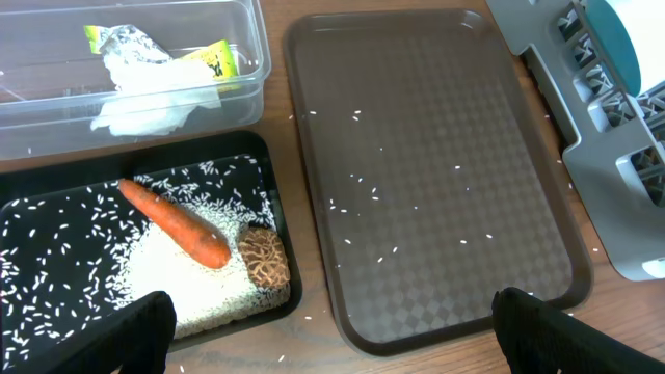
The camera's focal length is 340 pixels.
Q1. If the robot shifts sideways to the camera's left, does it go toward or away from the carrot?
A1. toward

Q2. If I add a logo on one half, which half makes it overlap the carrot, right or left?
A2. left

